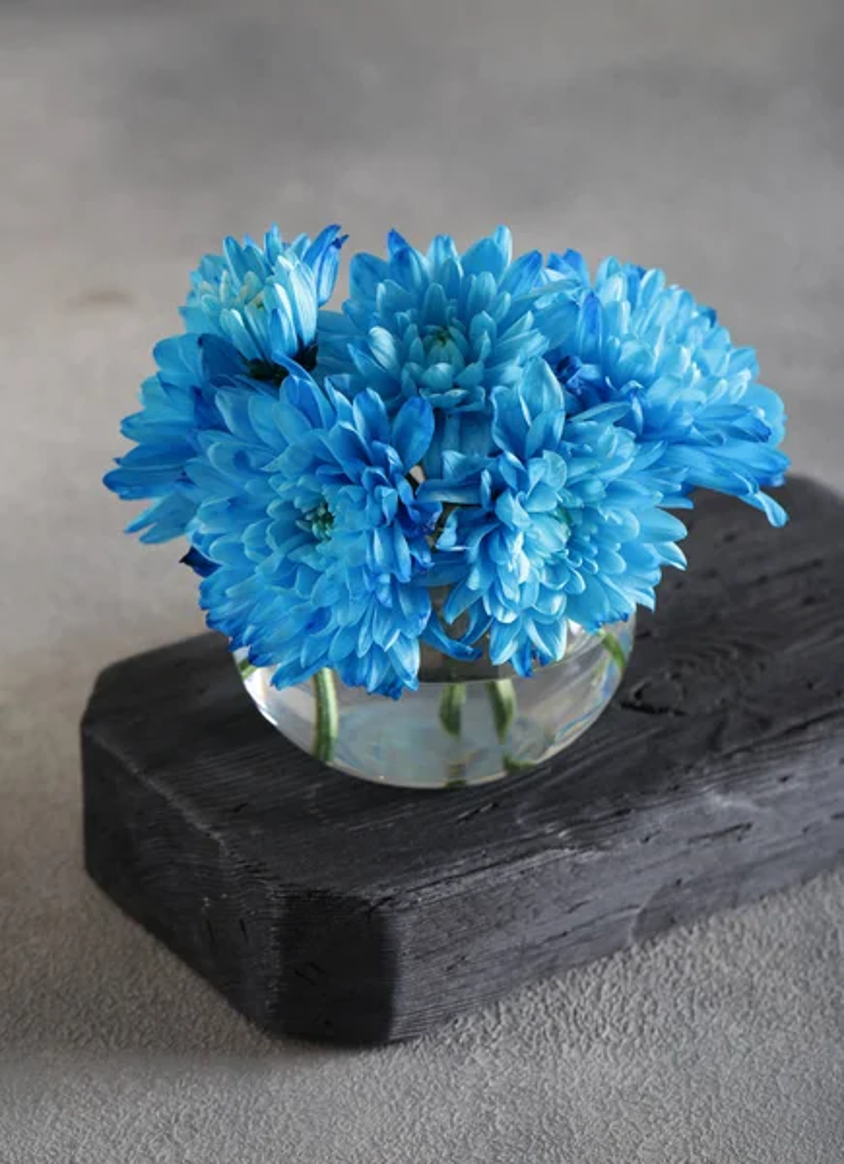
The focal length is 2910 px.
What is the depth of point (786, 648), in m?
0.84
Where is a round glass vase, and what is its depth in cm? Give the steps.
Location: (449, 716)
Opposite edges: (282, 732), (612, 693)
Size in the image = sqrt((612 - 282)^2 + (732 - 693)^2) = 332 px
Actual size: about 8.6 cm
Distance = focal length * actual size / size in the image = 2910 * 8.6 / 332 = 75.4 cm
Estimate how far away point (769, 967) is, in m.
0.82
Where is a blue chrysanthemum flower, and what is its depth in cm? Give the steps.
Location: (317, 532)
Opposite edges: (290, 377), (352, 683)
Size in the image = sqrt((352 - 290)^2 + (683 - 377)^2) = 312 px
Actual size: about 7.2 cm
Distance = focal length * actual size / size in the image = 2910 * 7.2 / 312 = 67.2 cm
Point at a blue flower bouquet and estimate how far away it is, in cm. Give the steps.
Location: (439, 484)
Opposite edges: (130, 524), (777, 443)
Size in the image = sqrt((777 - 130)^2 + (524 - 443)^2) = 652 px
Actual size: about 15.3 cm
Distance = focal length * actual size / size in the image = 2910 * 15.3 / 652 = 68.3 cm
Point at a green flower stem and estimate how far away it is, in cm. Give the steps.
Location: (324, 716)
Opposite edges: (324, 668), (324, 763)
Size in the image = 763 - 668 = 95 px
Actual size: about 2.5 cm
Distance = focal length * actual size / size in the image = 2910 * 2.5 / 95 = 76.6 cm
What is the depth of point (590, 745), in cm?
79.4
